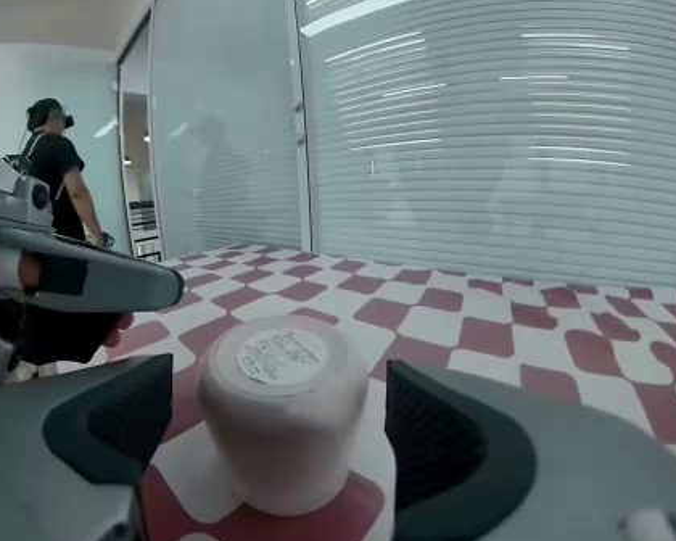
(1) How far back from the lens is the surface at (181, 258)? Report lengths in m. Leave out the unit.
Solution: 0.605
(2) Compared with the surface at (478, 137), is the surface at (210, 108) closer to the camera? Reply YES or NO.
Solution: NO
(3) Depth-wise, the surface at (369, 260) or the surface at (73, 137): which comes first?
Solution: surface at (369, 260)
(4) Determine whether the surface at (342, 235) is positioned at a distance of less than 0.86m from the camera. Reply YES or NO.
Solution: YES
(5) The surface at (176, 456) is how far from the camera? Report lengths in m. Leave out the unit.
Solution: 0.124
